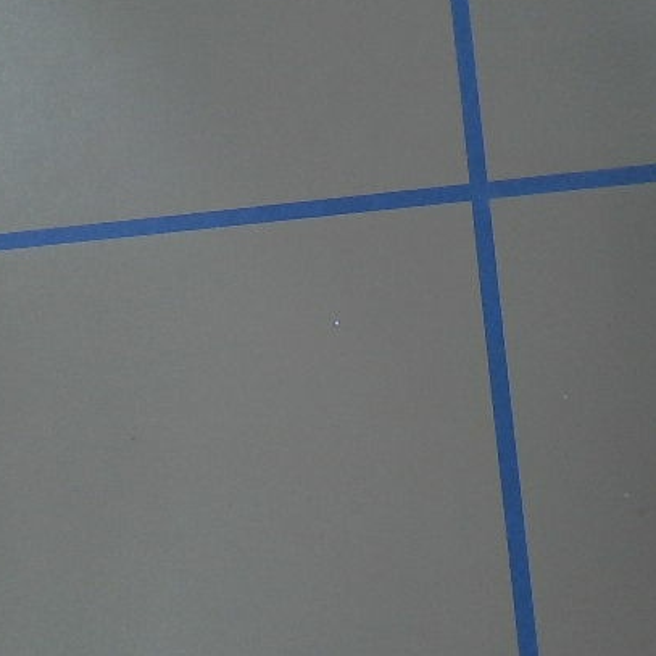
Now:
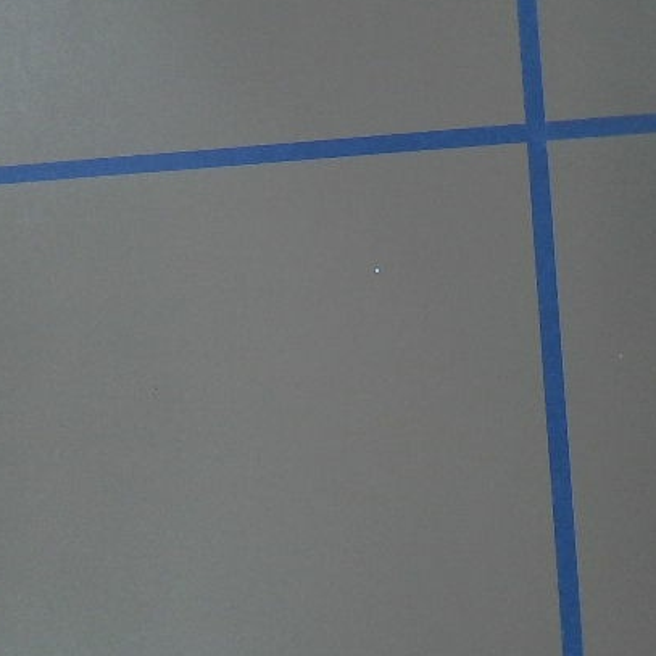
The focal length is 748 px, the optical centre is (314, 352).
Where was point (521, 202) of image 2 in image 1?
[468, 256]
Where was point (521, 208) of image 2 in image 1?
[468, 262]
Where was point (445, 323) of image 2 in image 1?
[401, 370]
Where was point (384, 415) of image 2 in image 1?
[347, 457]
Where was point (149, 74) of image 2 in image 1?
[122, 147]
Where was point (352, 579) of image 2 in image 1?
[321, 614]
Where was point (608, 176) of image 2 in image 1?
[547, 230]
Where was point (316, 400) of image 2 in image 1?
[284, 445]
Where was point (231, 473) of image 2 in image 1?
[205, 516]
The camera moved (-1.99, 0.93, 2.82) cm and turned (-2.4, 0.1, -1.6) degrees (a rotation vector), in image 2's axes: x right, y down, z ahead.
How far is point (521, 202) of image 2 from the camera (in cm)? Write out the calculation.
In image 1: (468, 256)
Lens distortion: small
Without the rotation = (468, 256) rotated by (2.4, -0.1, 1.6) degrees = (471, 228)
Shift in x = 471 − 521 = -50 px
Pixels from centre = 471 − 314 = 157 px
Depth = (focal length × move right − pixels from centre × move ahead) / shift = (748 × (-1.99) − 157 × 2.82) / (-50) = (-1488.52 − 442.74) / (-50) = -1931.26 / (-50) = 38.6 cm
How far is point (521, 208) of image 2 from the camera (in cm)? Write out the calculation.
In image 1: (468, 262)
Lens distortion: small
Without the rotation = (468, 262) rotated by (2.4, -0.1, 1.6) degrees = (470, 234)
Shift in x = 470 − 521 = -51 px
Pixels from centre = 470 − 314 = 156 px
Depth = (focal length × move right − pixels from centre × move ahead) / shift = (748 × (-1.99) − 156 × 2.82) / (-51) = (-1488.52 − 439.92) / (-51) = -1928.44 / (-51) = 37.8 cm
